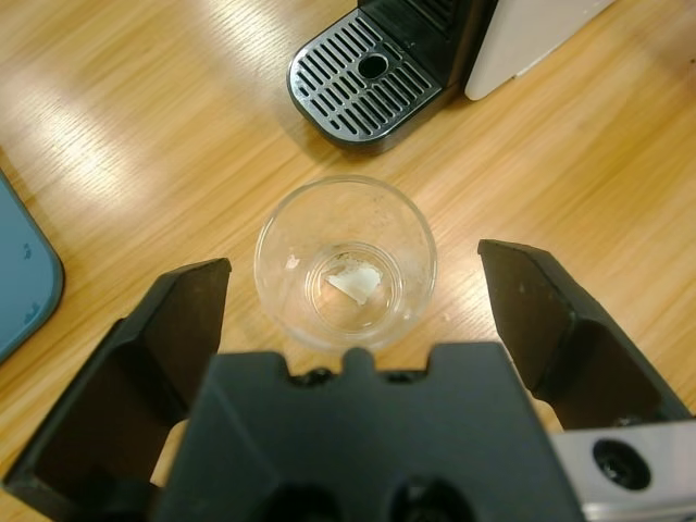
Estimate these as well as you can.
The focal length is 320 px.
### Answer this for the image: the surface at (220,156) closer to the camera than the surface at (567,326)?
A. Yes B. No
B. No

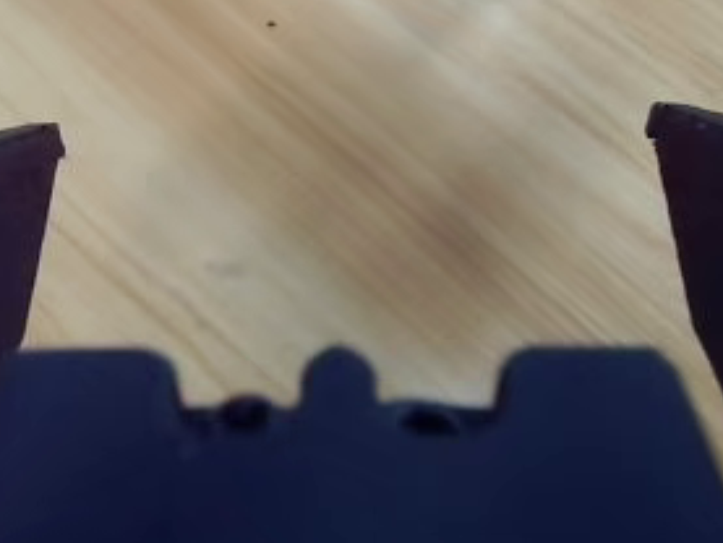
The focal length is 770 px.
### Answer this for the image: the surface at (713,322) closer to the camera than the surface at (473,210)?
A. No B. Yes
B. Yes

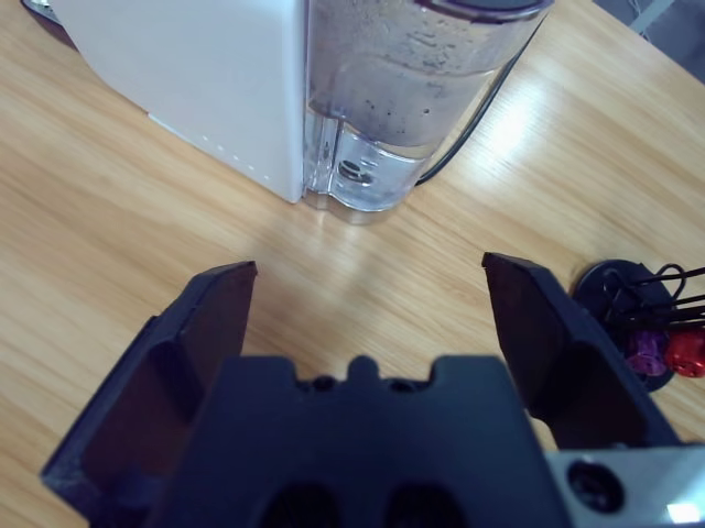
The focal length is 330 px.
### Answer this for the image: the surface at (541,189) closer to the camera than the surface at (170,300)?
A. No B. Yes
A. No

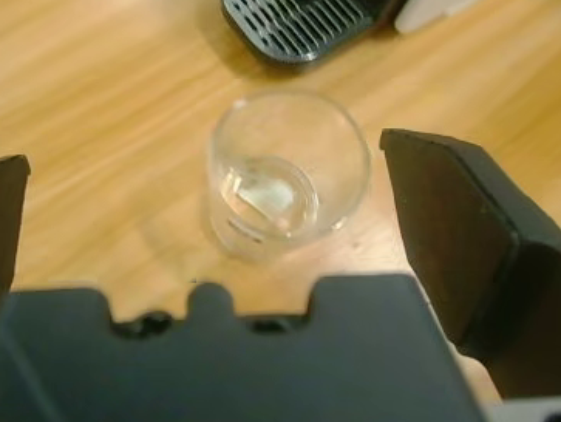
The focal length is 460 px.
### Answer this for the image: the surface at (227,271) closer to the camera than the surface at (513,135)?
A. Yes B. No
A. Yes

